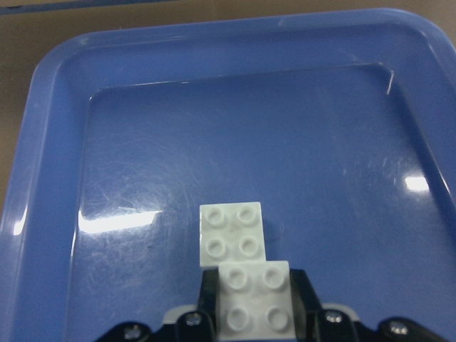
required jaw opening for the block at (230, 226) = 1.2 inches
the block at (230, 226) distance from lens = 6.4 inches
